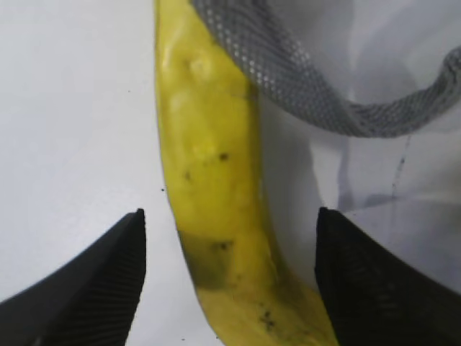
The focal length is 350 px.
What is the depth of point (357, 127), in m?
0.109
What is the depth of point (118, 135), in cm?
15.3
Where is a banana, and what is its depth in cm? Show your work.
Pixel: (255, 304)
Edges: (168, 197), (260, 167)
Apparent span = √((260 − 168)² + (197 − 167)²) = 97 px
Real span ≈ 2.9 cm
Distance = focal length × real span / apparent span = 350 × 2.9 / 97 = 10.5 cm
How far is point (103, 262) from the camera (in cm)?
8.5
